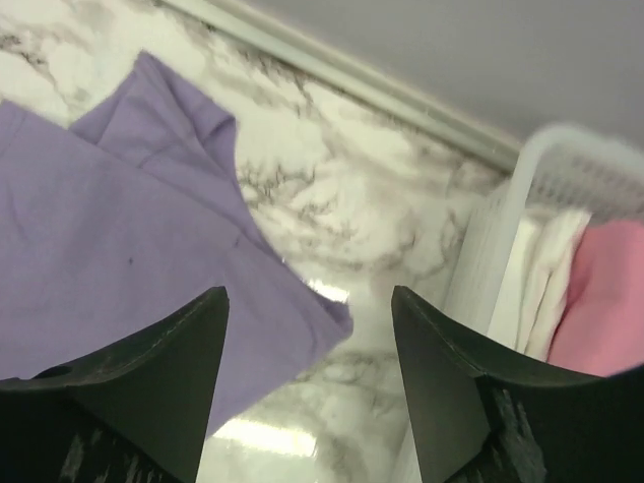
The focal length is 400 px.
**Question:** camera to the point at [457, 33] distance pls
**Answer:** About 26.3 centimetres.

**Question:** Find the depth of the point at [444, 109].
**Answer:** About 35.4 centimetres.

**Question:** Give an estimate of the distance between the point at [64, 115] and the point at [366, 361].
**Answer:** About 29.8 centimetres.

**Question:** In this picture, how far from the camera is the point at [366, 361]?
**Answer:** About 33.6 centimetres.

